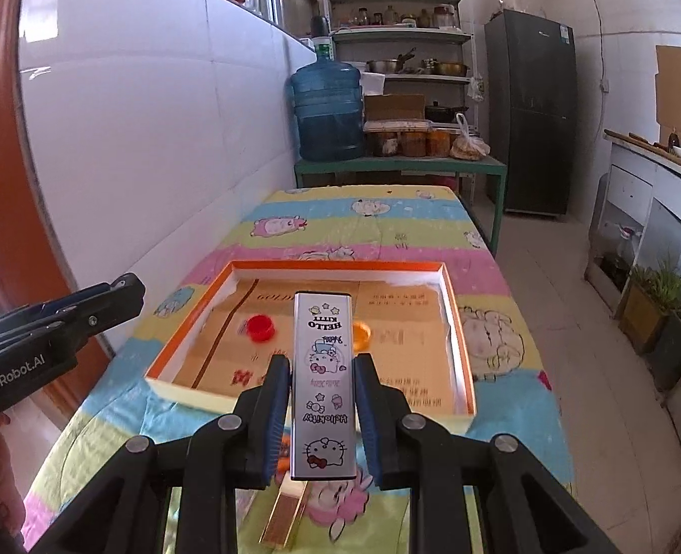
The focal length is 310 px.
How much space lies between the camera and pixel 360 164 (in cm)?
108.6

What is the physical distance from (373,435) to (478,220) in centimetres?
204.2

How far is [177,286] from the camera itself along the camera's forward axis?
45.6cm

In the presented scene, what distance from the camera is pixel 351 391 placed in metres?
0.113

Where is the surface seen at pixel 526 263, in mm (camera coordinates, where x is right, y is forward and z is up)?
(973, 1396, 72)

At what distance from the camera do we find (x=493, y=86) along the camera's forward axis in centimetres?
166.4

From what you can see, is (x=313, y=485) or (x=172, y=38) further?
(x=172, y=38)

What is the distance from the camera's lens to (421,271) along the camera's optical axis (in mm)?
396

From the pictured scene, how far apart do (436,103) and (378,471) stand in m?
2.449

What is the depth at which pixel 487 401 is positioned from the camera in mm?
245

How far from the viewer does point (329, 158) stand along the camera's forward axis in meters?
1.114

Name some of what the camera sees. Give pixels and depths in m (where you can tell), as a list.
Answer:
- gold bar (284, 520): 0.157 m
- orange cap (363, 334): 0.319 m
- long silver Hello Kitty tin (323, 384): 0.114 m
- cartoon-print cloth (376, 229): 0.567 m
- red cap (261, 327): 0.336 m
- water jug (326, 108)

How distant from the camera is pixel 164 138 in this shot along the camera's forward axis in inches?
15.84

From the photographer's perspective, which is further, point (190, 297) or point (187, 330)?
point (190, 297)

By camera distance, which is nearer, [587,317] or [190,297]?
[190,297]

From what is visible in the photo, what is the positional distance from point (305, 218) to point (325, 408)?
570 millimetres

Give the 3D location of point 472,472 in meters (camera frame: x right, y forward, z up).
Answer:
(0.036, 0.064, -0.051)

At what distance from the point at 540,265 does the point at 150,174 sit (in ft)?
5.479
